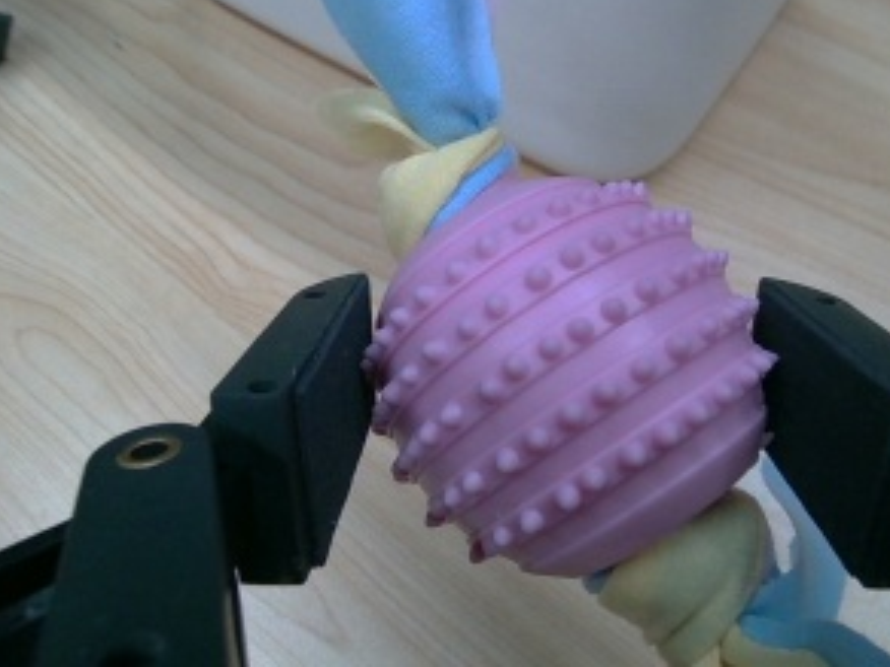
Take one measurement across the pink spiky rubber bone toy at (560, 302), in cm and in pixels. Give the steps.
Real span ≈ 4.6 cm
Endpoints: (380, 333), (720, 275)
Span in the image = √((720 − 380)² + (333 − 275)²) = 345 px
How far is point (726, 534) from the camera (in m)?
0.085
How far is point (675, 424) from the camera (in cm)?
7.8
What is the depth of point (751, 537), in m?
0.087
